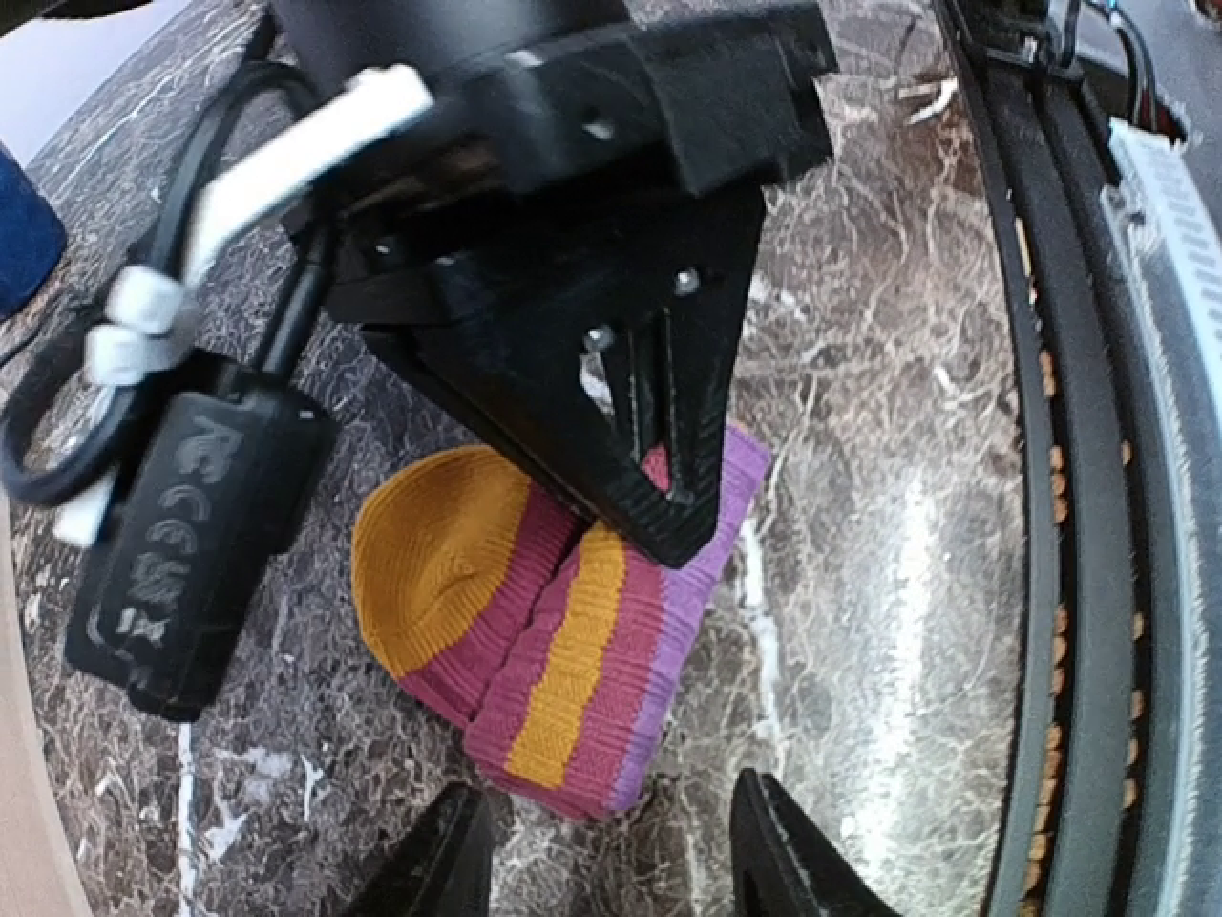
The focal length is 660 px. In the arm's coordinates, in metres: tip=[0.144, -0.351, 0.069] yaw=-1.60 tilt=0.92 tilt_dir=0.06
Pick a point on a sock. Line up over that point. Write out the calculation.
Sock: at (566, 726)
Spot straight below the gripper: (627, 798)
Offset right in the image ≈ -0.011 m
Offset up in the image ≈ 0.015 m
Image right, in the arm's axes = (cos(yaw), sin(yaw)) = (cos(-1.60), sin(-1.60)) = (-0.029, -1.000)
Image up, in the arm's axes = (-sin(yaw), cos(yaw)) = (1.000, -0.029)
Move = offset right × image right + offset up × image up = -0.011 × (-0.029, -1.000) + 0.015 × (1.000, -0.029) = (0.015, 0.011) m
New position = tip + move = (0.144, -0.351) + (0.015, 0.011) = (0.159, -0.340) m
Distance to move = √(0.015² + 0.011²) = 0.019 m
Lined up to begin with (within 0.02 m)? 0.019 < 0.02, so yes
